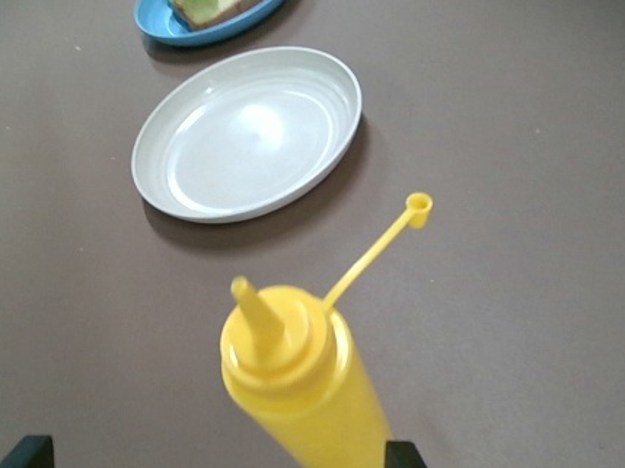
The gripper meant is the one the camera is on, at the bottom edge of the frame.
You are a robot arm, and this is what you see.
**Question:** Move the end effector until it points at the yellow squeeze bottle — how far in each direction, sideways and vertical?
**Answer:** right 2.1 centimeters / up 1.7 centimeters

**Question:** What forward distance along the gripper's axis separates the fingertips from the yellow squeeze bottle?
**Answer:** 1.7 centimeters

